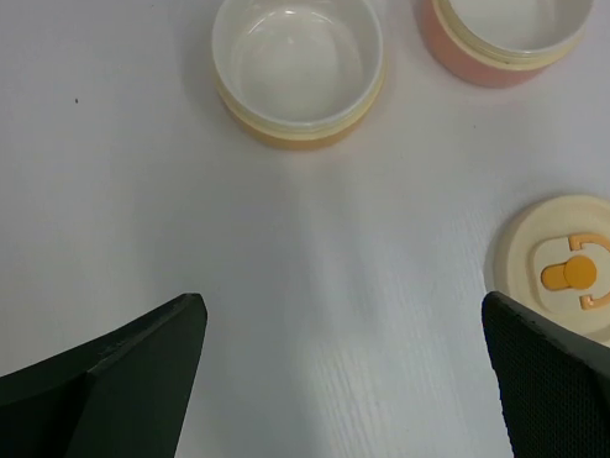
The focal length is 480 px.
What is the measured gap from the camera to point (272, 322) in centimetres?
34.3

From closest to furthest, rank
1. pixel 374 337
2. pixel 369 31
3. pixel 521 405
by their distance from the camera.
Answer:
pixel 521 405
pixel 369 31
pixel 374 337

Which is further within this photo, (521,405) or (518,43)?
(518,43)

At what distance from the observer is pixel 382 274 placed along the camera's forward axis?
348 mm

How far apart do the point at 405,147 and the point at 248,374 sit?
0.657 feet

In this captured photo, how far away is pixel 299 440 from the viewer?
335 mm

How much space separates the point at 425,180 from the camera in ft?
1.166

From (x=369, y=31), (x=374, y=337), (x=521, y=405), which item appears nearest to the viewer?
(x=521, y=405)

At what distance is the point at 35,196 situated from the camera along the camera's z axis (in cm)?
34.9

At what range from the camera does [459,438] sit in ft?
1.105

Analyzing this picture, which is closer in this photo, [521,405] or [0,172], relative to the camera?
[521,405]

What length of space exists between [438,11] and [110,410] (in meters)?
0.325

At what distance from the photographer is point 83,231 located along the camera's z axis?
347 mm

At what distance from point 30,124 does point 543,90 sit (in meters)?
0.382

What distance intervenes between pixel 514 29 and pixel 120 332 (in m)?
0.362

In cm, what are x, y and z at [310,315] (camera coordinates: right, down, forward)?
(0.4, 6.2, 34.4)

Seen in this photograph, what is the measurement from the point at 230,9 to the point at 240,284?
0.599 feet

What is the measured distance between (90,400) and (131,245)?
10.77 inches

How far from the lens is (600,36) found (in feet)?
1.212

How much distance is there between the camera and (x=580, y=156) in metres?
0.360

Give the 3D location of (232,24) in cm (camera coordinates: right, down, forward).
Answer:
(-4.7, -13.5, 32.5)

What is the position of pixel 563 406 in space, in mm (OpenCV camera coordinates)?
(50, 35, 89)

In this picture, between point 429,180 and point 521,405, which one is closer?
point 521,405
